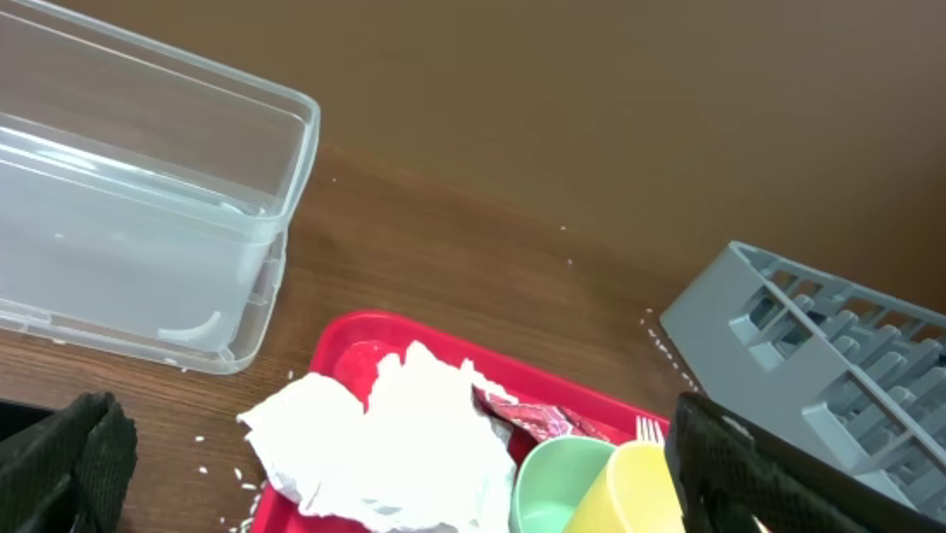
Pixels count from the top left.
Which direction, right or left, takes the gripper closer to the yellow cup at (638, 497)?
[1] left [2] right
2
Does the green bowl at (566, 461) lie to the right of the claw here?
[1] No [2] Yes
2
